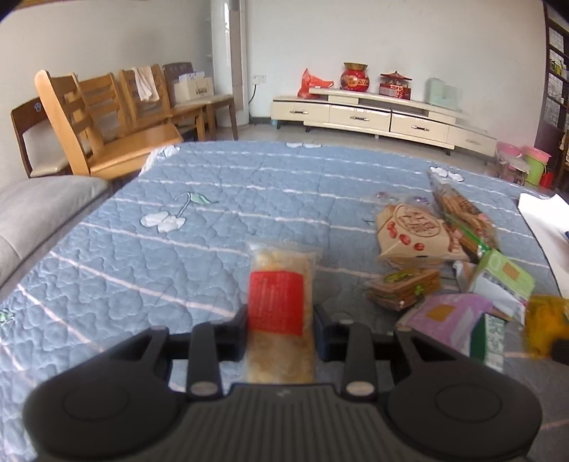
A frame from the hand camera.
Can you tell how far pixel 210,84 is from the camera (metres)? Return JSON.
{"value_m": 2.110}
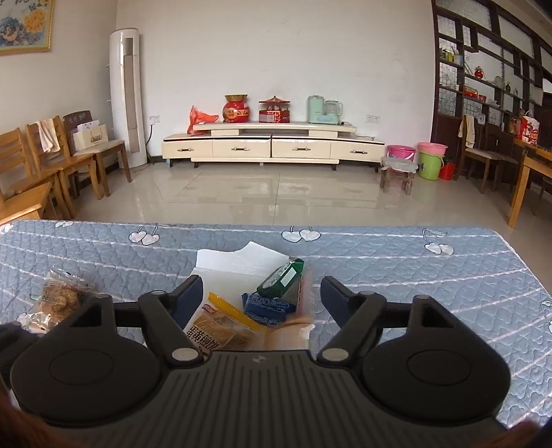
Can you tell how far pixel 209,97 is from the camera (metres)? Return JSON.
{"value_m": 2.604}
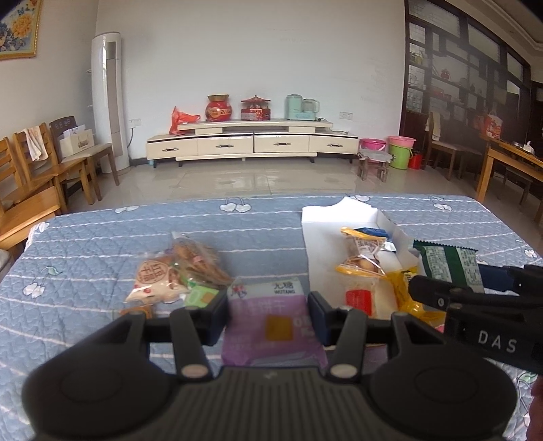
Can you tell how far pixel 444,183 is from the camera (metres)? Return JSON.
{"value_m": 2.367}
